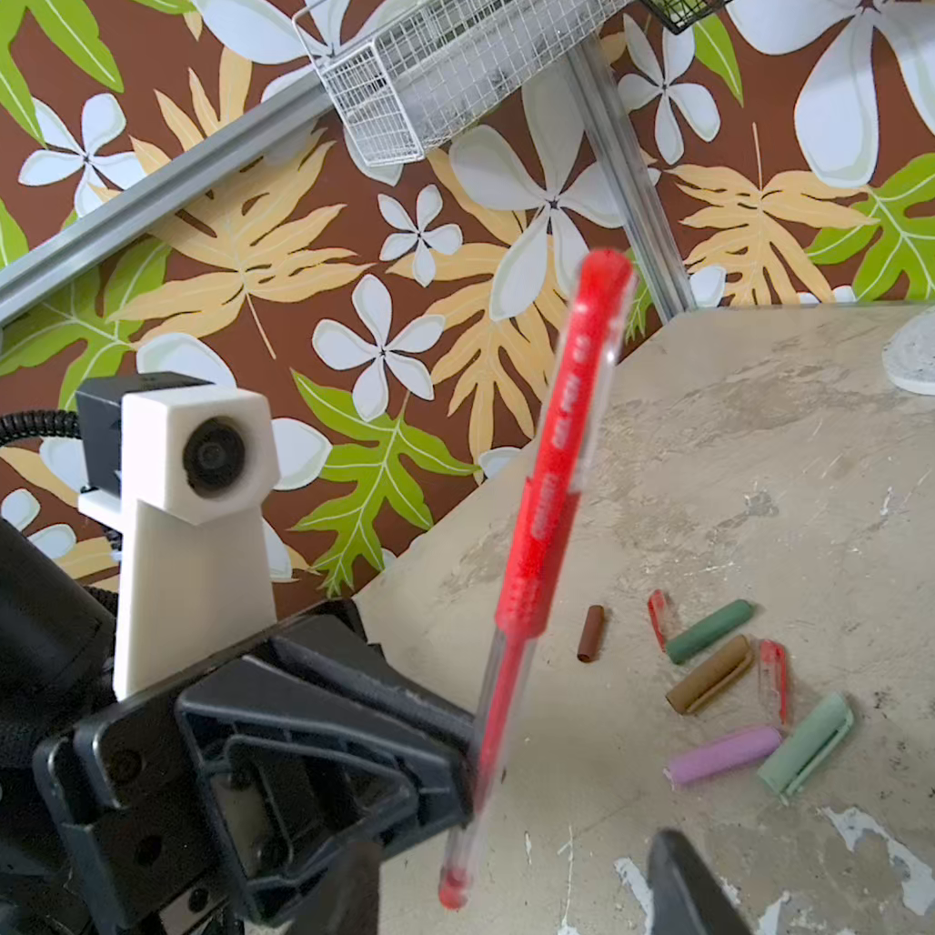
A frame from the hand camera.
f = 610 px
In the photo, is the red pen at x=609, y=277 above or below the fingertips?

Above

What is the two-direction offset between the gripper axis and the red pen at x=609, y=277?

Right: 1.4 centimeters, then up: 7.8 centimeters

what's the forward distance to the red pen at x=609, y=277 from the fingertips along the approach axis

About 3.1 centimeters

